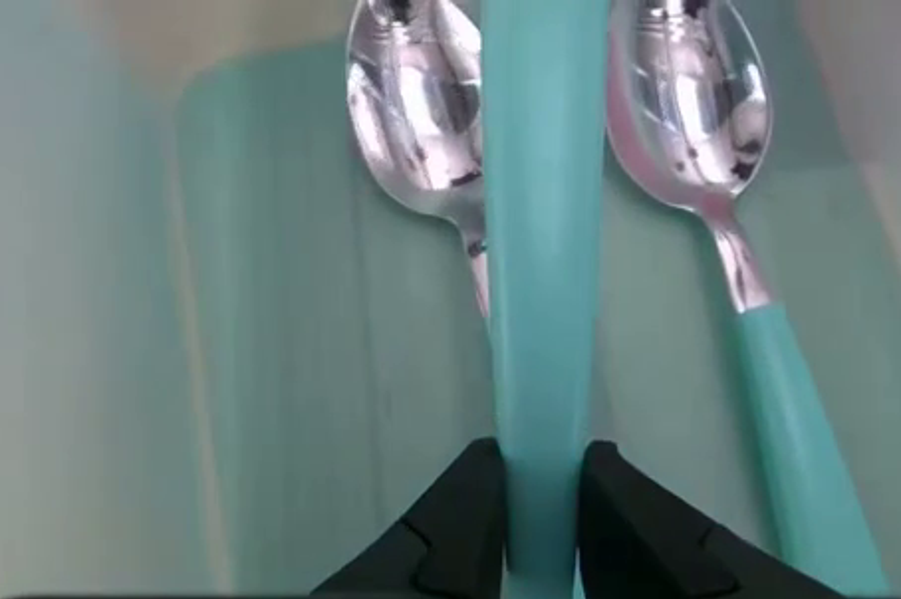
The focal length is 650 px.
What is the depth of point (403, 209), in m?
0.163
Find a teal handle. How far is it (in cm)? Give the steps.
Position in the image: (822, 528)
Opposite edges: (766, 470), (837, 444)
Size in pixels = sqrt((837 - 766)^2 + (470 - 444)^2) = 76 px
Actual size: about 1.6 cm
Distance = focal length * actual size / size in pixels = 650 * 1.6 / 76 = 13.7 cm
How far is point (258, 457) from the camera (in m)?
0.151
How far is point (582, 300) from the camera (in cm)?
8.9
